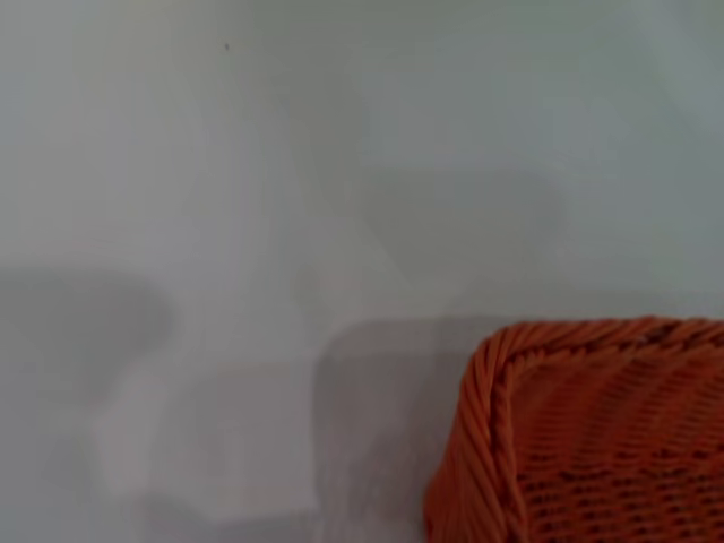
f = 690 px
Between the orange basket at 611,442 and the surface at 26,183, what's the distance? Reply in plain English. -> About 0.272 m, straight-line.
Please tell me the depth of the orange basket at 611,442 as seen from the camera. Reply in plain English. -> 0.306 m or so.
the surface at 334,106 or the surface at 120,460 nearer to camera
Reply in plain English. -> The closer one is the surface at 120,460.
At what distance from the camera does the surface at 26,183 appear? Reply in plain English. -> About 0.285 m.
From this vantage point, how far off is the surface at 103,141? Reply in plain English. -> Looks like 0.302 m.
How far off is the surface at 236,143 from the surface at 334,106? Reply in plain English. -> Close to 0.055 m.
